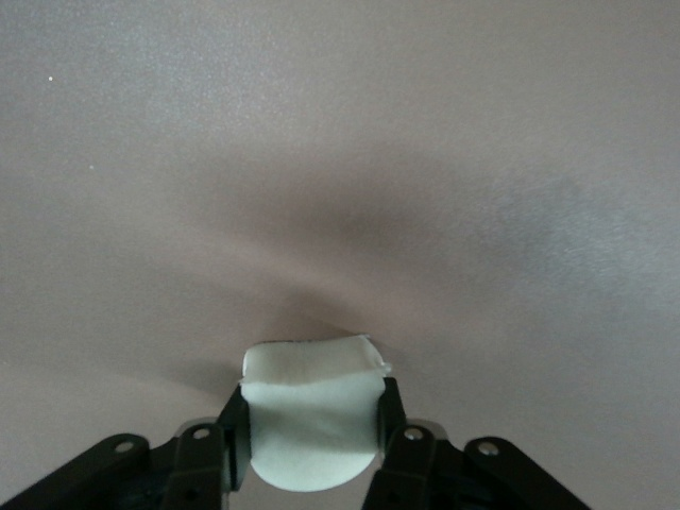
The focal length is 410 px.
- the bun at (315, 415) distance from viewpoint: 136 millimetres
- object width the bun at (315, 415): 43 millimetres
